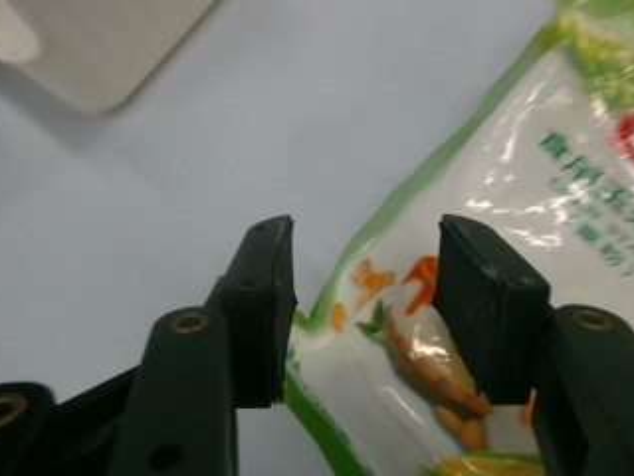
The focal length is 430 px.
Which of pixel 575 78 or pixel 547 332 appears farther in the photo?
pixel 575 78

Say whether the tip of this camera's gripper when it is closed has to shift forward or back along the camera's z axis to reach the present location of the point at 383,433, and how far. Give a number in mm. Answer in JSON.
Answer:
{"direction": "forward", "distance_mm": 21}

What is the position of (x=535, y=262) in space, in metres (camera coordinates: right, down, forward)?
(0.069, 0.008, 0.132)

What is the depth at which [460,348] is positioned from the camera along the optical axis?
8.9 centimetres

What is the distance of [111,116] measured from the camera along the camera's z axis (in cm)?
24.2

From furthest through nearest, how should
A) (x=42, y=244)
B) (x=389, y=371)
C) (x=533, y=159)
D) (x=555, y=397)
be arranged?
(x=42, y=244) → (x=533, y=159) → (x=389, y=371) → (x=555, y=397)

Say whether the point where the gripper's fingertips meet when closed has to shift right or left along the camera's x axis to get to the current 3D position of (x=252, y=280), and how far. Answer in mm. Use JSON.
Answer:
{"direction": "left", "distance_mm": 27}

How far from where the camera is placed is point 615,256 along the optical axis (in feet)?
0.439

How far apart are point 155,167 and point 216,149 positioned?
33 millimetres

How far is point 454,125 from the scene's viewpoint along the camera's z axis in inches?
7.28

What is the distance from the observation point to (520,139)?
0.150 metres

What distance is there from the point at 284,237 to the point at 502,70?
0.490ft

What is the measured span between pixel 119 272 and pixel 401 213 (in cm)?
13.1

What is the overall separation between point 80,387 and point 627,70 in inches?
9.62

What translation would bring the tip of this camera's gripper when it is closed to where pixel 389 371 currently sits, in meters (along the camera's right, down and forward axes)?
(0.006, 0.033, 0.014)

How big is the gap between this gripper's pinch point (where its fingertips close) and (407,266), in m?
0.029

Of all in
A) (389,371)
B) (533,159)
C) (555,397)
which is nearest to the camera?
(555,397)

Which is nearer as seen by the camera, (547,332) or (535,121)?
(547,332)

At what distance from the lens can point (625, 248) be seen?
0.437 feet

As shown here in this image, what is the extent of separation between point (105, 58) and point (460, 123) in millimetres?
170

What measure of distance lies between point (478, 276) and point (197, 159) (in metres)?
0.168

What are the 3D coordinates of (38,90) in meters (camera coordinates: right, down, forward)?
(-0.167, -0.089, 0.267)

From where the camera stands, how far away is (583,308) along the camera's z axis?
70 millimetres

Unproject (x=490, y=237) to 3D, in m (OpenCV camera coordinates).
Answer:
(0.037, 0.000, 0.089)

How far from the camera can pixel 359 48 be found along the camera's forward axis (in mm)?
215

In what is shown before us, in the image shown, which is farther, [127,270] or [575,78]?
[127,270]

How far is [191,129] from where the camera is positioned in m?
0.223
